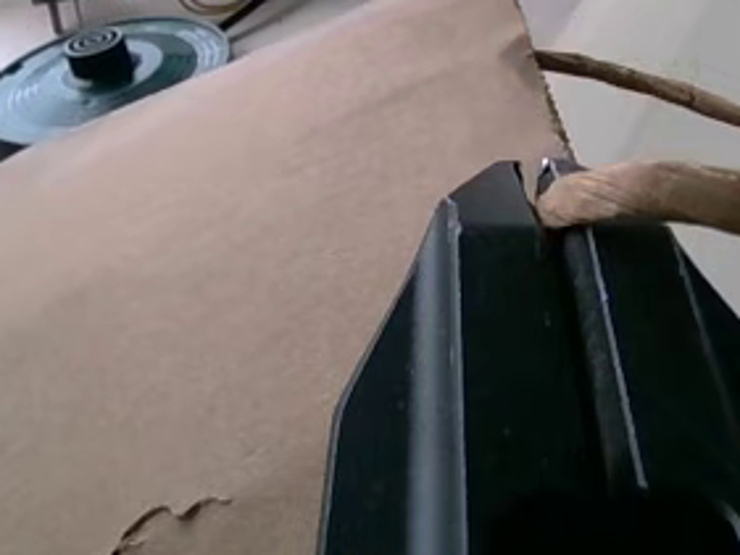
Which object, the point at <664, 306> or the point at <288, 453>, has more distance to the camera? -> The point at <288, 453>.
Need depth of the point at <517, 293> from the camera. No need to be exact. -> 70 mm.
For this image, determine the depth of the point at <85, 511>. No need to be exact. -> 143 mm.
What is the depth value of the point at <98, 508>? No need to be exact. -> 142 mm.
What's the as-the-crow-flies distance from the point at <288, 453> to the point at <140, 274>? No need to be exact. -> 59 mm.
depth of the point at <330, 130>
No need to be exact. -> 187 mm.
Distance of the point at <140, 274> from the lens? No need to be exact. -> 179 mm.
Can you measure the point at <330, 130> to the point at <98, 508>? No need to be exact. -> 77 mm.
